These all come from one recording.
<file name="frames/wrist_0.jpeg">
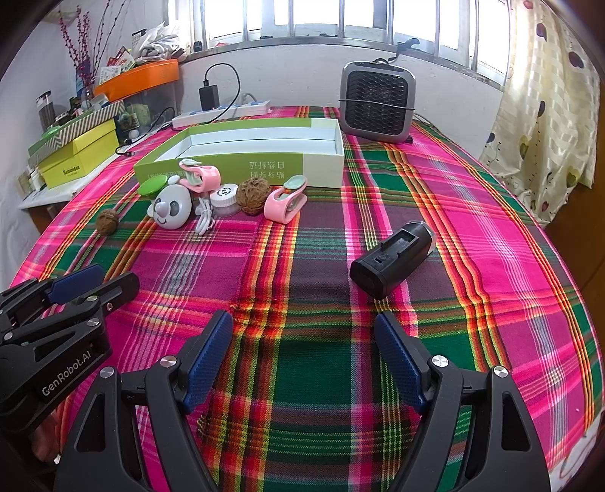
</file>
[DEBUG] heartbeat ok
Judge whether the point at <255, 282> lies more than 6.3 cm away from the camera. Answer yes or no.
yes
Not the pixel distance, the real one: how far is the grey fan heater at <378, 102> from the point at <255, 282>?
31.4 cm
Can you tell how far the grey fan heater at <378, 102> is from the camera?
28.0 cm
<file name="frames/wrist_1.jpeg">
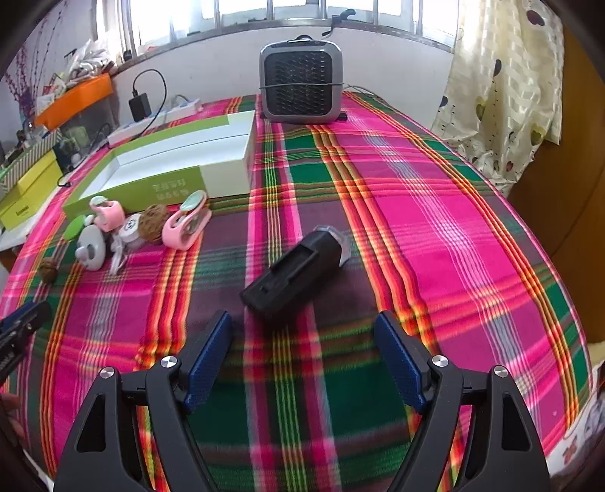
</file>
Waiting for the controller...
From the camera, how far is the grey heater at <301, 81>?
25.1 cm
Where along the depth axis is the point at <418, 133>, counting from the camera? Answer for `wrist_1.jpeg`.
30.4 cm
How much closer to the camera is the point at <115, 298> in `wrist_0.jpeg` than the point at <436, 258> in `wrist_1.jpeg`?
4.0 cm
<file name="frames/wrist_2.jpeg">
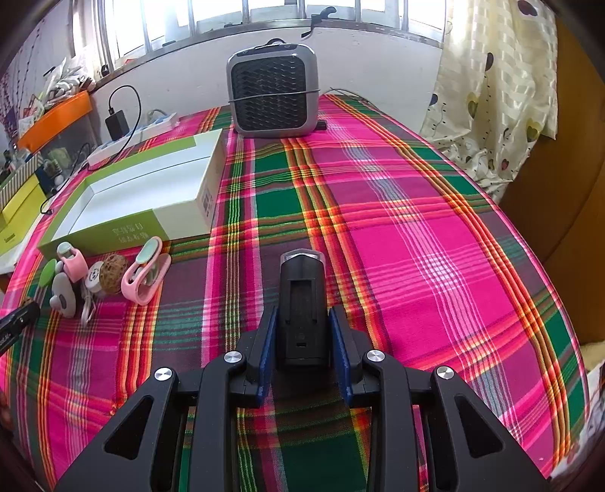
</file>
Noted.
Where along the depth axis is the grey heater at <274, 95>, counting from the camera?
23.4 cm
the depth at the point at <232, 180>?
22.4 cm
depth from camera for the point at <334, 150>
25.2 cm
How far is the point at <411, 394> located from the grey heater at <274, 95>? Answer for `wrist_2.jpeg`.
30.4 cm
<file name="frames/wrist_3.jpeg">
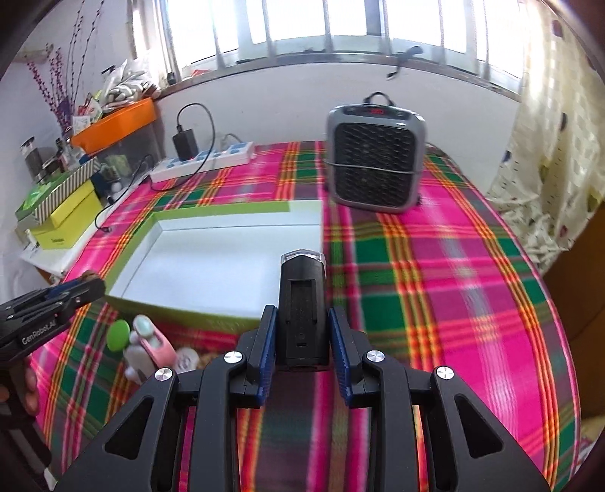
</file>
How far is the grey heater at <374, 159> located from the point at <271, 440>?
27.9 cm
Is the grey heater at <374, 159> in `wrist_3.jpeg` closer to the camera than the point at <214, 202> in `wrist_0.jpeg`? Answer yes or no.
no
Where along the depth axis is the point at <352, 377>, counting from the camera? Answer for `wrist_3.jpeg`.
6.8 cm
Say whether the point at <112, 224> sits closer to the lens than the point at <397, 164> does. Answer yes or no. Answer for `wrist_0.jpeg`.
yes
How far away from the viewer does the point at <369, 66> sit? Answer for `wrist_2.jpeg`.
44.4 cm
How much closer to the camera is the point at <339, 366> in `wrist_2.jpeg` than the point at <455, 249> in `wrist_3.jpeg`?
14.6 cm
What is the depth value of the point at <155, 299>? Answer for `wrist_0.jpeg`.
13.0 cm
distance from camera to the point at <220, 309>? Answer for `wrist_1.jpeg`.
12.8 cm
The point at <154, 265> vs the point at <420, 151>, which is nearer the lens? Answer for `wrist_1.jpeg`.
the point at <154, 265>
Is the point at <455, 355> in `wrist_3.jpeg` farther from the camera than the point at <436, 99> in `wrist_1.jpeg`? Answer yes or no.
no
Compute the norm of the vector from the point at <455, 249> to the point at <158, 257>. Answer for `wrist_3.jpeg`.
36.8 cm
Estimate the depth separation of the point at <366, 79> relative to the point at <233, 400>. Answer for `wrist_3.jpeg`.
34.8 cm
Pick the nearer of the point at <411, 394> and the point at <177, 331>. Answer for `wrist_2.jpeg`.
the point at <411, 394>
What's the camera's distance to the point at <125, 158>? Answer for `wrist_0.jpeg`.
34.3 cm
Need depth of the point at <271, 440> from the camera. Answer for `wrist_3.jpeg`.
12.3 cm
